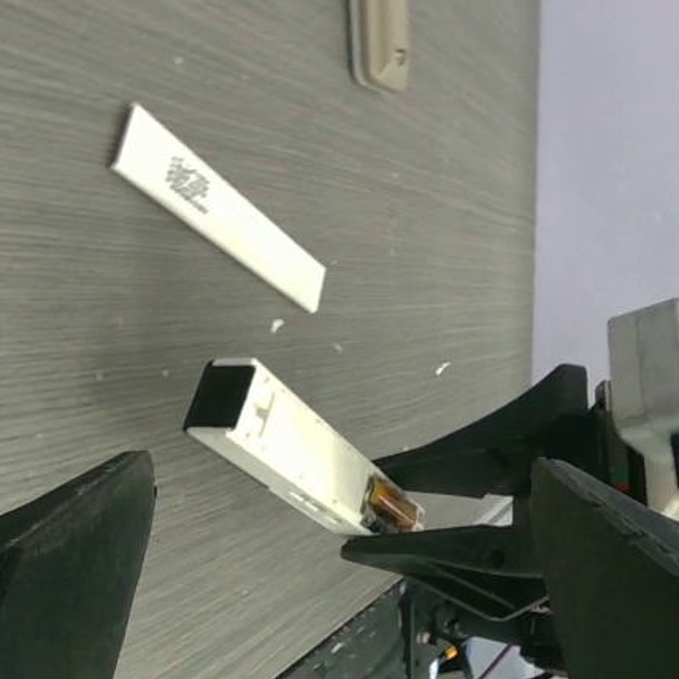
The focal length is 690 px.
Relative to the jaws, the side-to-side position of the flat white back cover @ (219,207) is 5.6 centimeters left.
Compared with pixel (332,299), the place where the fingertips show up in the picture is lower.
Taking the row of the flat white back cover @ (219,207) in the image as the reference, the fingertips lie below it.
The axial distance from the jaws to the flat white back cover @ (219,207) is 17.9 centimeters.
